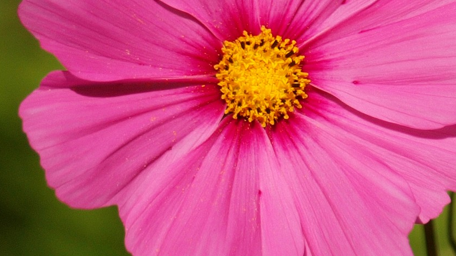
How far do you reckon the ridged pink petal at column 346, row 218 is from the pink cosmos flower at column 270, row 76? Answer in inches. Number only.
0.9
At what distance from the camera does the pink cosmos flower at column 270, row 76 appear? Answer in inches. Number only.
7.6
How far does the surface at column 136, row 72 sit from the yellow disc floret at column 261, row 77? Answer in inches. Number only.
0.7
